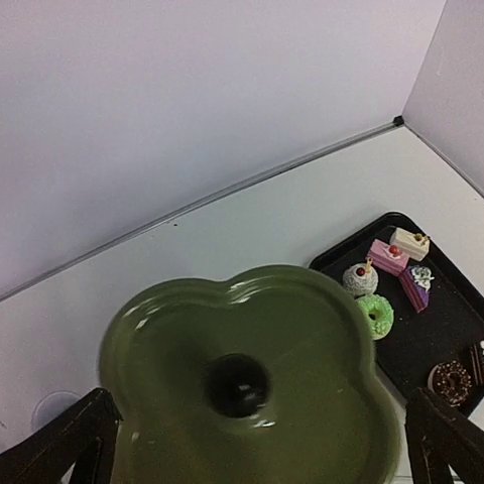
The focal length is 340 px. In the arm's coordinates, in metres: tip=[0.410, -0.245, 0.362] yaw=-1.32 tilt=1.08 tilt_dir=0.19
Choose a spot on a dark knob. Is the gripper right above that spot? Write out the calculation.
Dark knob: at (238, 395)
Spot straight below the gripper: (233, 443)
Error right in the picture ≈ -0.004 m
Error up in the picture ≈ 0.023 m
Picture right, in the arm's axes = (cos(yaw), sin(yaw)) = (cos(-1.32), sin(-1.32)) = (0.248, -0.969)
Picture up, in the arm's axes = (-sin(yaw), cos(yaw)) = (0.969, 0.248)
Move = error right · picture right + error up · picture up = -0.004 · (0.248, -0.969) + 0.023 · (0.969, 0.248) = (0.021, 0.010) m
Goal = tip + move = (0.410, -0.245) + (0.021, 0.010) = (0.431, -0.235) m
Length of the move = √(0.021² + 0.010²) = 0.023 m
Lined up (within 0.02 m)? 0.023 ≥ 0.02, so no
